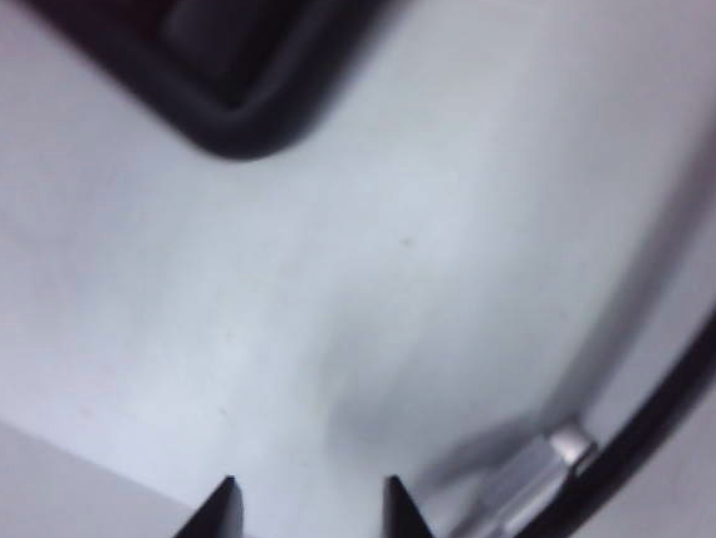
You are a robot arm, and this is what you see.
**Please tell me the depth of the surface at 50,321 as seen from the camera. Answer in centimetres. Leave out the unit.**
13.8

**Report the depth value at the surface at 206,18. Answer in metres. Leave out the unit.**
0.097

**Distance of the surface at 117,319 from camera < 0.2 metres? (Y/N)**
Y

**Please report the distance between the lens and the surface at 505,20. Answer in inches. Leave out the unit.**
4.2

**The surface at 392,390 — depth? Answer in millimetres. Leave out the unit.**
124

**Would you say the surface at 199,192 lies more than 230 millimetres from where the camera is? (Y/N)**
N

